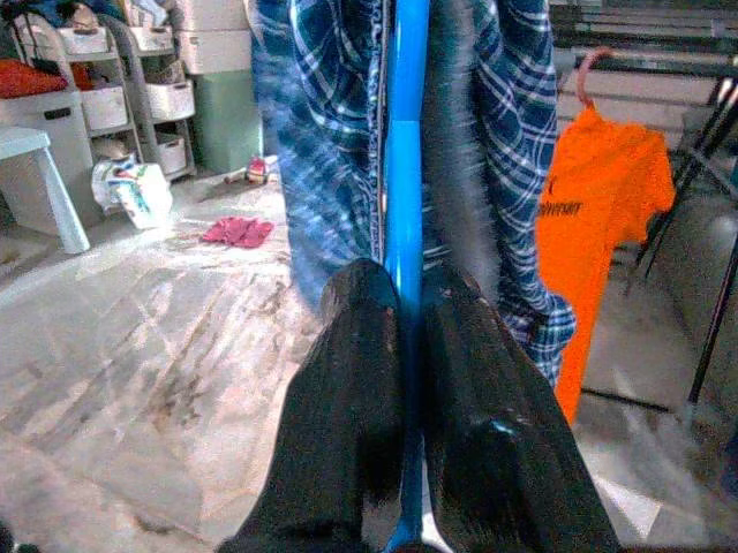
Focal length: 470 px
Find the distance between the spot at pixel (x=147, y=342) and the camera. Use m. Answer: The spot at pixel (x=147, y=342) sits about 1.309 m away.
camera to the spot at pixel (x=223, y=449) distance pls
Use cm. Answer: 102.3 cm or so.
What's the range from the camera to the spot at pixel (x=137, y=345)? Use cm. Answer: 130.4 cm from the camera.
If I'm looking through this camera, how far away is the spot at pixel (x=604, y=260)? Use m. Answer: 0.748 m, roughly.
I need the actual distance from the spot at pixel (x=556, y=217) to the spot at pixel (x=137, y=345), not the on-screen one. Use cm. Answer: approx 115.0 cm
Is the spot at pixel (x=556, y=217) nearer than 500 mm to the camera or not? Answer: Nope.
